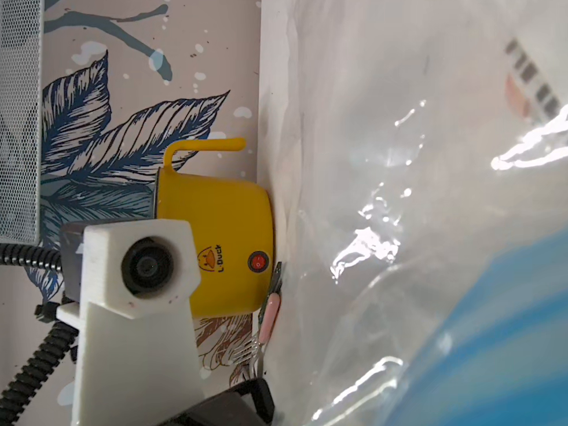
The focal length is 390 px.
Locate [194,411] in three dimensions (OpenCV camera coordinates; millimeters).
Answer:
(-32, 70, 153)

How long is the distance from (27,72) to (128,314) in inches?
19.68

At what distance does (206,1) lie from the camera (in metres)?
0.648

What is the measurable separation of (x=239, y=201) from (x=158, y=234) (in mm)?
308

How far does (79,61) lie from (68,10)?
0.061 metres

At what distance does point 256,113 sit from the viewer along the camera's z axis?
665mm

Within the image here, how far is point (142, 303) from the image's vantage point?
15.5 centimetres

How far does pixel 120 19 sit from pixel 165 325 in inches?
22.71

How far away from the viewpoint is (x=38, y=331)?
0.603 m

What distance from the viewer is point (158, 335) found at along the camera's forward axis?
0.160 meters

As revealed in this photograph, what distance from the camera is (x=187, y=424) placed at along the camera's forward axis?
15.0 centimetres

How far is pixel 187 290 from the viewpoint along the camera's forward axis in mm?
165

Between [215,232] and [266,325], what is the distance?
11.5cm

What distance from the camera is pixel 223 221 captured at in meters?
0.448

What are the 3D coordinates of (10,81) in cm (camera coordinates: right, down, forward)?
(-31.1, -14.2, 54.3)

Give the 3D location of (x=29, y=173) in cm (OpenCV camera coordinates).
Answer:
(-29.7, -4.1, 54.7)

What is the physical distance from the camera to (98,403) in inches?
5.86
